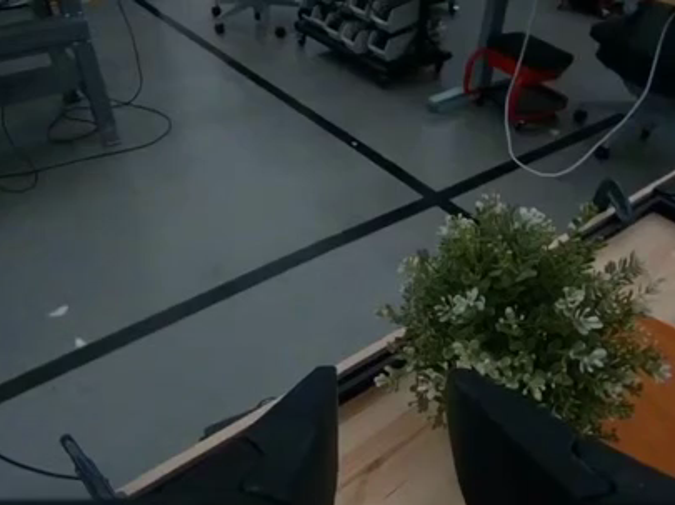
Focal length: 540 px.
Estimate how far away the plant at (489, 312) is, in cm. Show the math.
Actual span ≈ 15.4 cm
Endpoints: (401, 305), (639, 324)
Apparent span = √((639 - 401)² + (324 - 305)²) = 239 px
Distance = focal length · actual span / apparent span = 540 · 15.4 / 239 = 34.8 cm
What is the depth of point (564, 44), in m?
3.48
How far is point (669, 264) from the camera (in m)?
0.67
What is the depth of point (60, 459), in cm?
141.0
